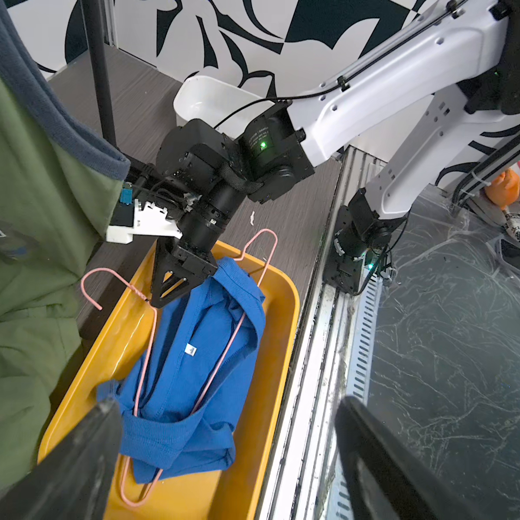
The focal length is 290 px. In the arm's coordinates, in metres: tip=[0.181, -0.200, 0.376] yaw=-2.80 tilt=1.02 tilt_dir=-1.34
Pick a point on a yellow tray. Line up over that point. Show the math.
Yellow tray: pixel (216, 493)
Spot straight below the gripper: (179, 430)
Error right in the image ≈ 0.057 m
Error up in the image ≈ -0.067 m
Image right, in the arm's axes = (cos(yaw), sin(yaw)) = (cos(-2.80), sin(-2.80)) = (-0.942, -0.335)
Image up, in the arm's axes = (-sin(yaw), cos(yaw)) = (0.335, -0.942)
Move = error right × image right + error up × image up = 0.057 × (-0.942, -0.335) + (-0.067) × (0.335, -0.942) = (-0.076, 0.044) m
Target = tip + move = (0.181, -0.200) + (-0.076, 0.044) = (0.105, -0.156) m
Distance to move = √((-0.076)² + 0.044²) = 0.088 m
Lined up to begin with (within 0.02 m)? 0.088 ≥ 0.02, so no
